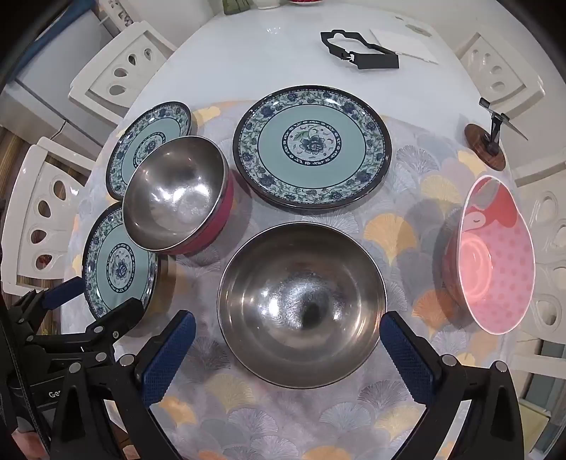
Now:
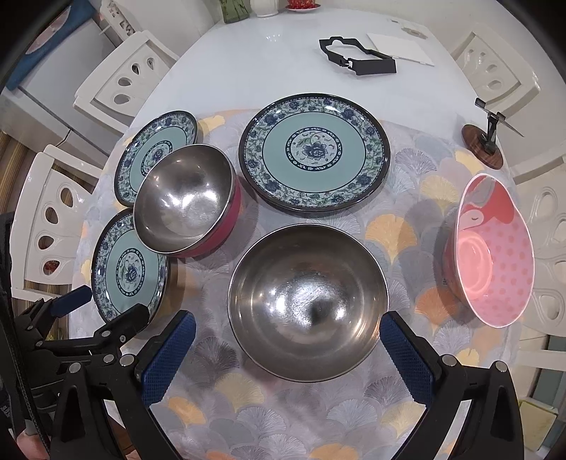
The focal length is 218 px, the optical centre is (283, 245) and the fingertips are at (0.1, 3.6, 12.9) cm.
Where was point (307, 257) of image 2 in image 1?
[303, 257]
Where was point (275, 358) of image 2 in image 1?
[268, 363]
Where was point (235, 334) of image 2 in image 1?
[225, 337]
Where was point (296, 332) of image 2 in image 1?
[290, 335]
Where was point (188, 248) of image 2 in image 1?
[178, 245]
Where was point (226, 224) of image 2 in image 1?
[217, 219]
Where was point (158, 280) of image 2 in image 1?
[148, 276]
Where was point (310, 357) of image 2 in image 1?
[304, 363]
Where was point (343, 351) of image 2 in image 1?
[339, 356]
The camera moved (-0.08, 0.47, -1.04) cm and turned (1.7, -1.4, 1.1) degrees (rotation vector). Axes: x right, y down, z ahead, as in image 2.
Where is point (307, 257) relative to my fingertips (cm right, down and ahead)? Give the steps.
Same point in image 1: (303, 257)
Lens distortion: small
With the camera's turn undone = (303, 257) rotated by (-1.7, 1.4, -1.1) degrees = (309, 263)
Disparity in y = 263 − 257 = 6 px, too small to triangulate
Depth ≈ 19.8 cm
Right of the camera = (x − centre x) × depth / focal length = (307 − 283) × 19.8 / 218 = 2.2 cm
Down from the camera = (y − centre y) × depth / focal length = (257 − 245) × 19.8 / 218 = 1.1 cm
Offset = (right, down, depth) − fingertips = (2.2, 1.1, 19.8) − (0.1, 3.6, 12.9) = (2.1, -2.5, 6.9) cm
Between the fingers? no
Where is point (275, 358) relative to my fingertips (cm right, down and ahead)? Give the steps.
Same point in image 1: (268, 363)
Lens distortion: large, but it has little effect on this depth
With the camera's turn undone = (268, 363) rotated by (-1.7, 1.4, -1.1) degrees = (276, 372)
Disparity in y = 372 − 358 = 14 px
Pixels from centre = 372 − 245 = 127 px
Depth = (focal length × move down − pixels from centre × move ahead) / disparity = (218 × 0.47 − 127 × (-1.04)) / 14 = (102.46 − (-132.08)) / 14 = 234.54 / 14 = 16.8 cm
Right of the camera ≈ -0.6 cm
Down from the camera ≈ 9.6 cm
Offset = (right, down, depth) − fingertips = (-0.6, 9.6, 16.8) − (0.1, 3.6, 12.9) = (-0.7, 6.0, 3.9) cm
Between the fingers? no
